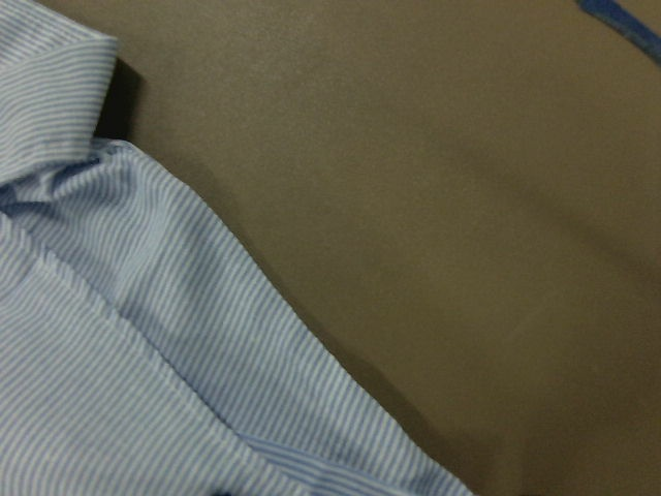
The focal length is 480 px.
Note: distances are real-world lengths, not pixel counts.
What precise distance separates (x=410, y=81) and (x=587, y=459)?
13.4 centimetres

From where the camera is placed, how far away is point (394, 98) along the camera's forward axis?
0.168m

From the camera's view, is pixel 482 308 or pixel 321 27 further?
pixel 321 27

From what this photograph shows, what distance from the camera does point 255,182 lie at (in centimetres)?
17.1

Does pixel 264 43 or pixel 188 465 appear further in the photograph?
pixel 264 43

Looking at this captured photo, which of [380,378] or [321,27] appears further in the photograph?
[321,27]

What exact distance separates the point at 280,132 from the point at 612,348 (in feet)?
0.427

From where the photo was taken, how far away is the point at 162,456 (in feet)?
0.506

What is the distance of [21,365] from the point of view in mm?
163

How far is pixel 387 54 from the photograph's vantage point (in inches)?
6.72

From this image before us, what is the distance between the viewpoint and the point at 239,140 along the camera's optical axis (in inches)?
6.87

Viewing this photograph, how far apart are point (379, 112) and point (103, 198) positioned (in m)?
0.106

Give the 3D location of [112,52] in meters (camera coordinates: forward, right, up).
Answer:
(0.173, -0.080, 0.071)

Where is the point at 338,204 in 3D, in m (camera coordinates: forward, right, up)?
(0.166, 0.002, 0.015)

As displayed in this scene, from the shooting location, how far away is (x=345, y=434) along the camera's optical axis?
0.496ft

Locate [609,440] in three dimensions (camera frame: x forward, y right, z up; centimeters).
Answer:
(14.3, 8.4, -5.8)

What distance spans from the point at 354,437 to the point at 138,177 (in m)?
0.115

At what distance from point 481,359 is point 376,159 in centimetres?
7.5

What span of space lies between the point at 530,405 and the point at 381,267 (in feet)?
0.206

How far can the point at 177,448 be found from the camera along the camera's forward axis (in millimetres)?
155

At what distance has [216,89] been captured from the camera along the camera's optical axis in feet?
0.586
